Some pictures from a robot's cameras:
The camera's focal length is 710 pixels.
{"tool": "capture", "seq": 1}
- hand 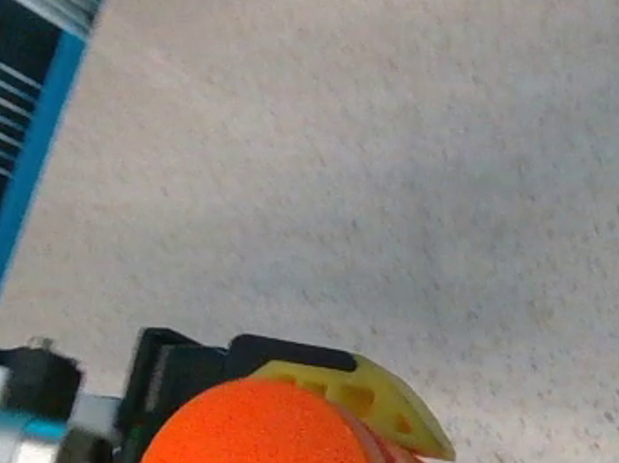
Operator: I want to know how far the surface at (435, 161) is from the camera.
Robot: 44.7 cm.
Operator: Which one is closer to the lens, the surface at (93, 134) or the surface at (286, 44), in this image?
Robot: The surface at (286, 44).
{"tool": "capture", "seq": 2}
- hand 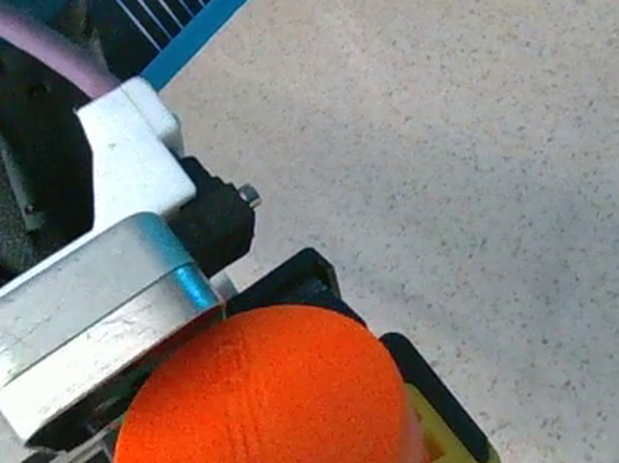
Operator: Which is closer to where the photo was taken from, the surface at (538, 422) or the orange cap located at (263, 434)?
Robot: The orange cap located at (263, 434).
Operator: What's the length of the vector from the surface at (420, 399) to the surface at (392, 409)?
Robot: 7.8 cm.
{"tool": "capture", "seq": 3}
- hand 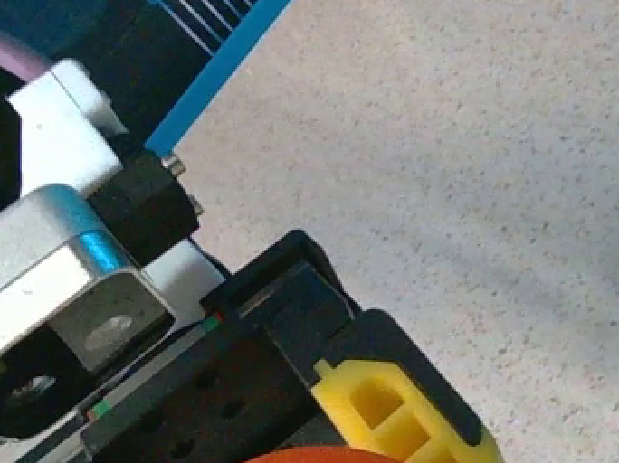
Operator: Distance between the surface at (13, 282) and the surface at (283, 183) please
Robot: 49.3 cm.
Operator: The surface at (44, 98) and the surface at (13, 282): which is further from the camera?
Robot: The surface at (44, 98).
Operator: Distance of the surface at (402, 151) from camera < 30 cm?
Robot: No.
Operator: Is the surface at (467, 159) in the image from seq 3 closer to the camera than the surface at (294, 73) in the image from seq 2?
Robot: Yes.
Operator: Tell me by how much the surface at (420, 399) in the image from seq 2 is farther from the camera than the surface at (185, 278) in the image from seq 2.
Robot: 4.7 cm.
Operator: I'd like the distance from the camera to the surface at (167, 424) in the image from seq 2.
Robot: 10.5 cm.
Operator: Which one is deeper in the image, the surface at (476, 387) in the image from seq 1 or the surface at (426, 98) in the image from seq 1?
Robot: The surface at (426, 98) in the image from seq 1.
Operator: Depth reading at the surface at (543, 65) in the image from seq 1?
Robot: 42.2 cm.
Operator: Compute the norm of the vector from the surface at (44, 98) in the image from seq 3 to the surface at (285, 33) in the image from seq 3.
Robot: 62.3 cm.
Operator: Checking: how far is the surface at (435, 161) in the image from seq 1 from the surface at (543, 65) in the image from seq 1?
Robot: 8.6 cm.
